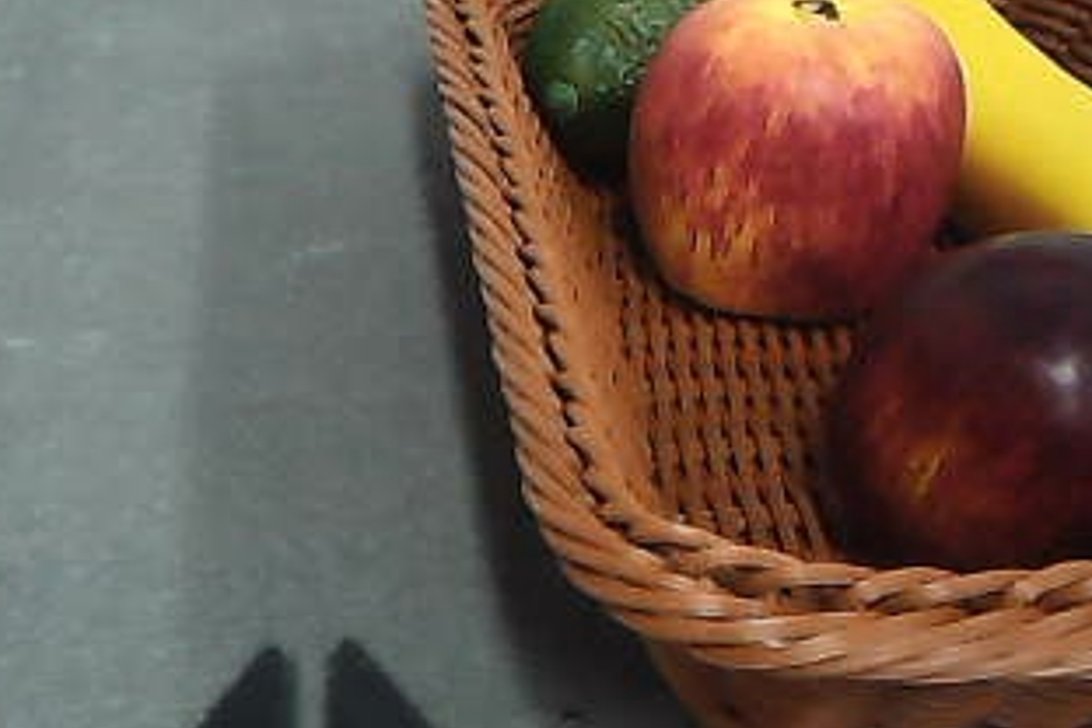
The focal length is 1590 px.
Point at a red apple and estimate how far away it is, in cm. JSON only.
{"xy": [796, 124], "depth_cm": 31.8}
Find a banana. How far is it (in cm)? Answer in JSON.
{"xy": [1051, 152], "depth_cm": 34.4}
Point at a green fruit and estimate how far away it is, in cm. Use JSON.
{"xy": [603, 26], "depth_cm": 38.5}
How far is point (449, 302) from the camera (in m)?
0.380
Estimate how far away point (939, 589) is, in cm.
21.0
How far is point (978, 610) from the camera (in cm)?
21.1
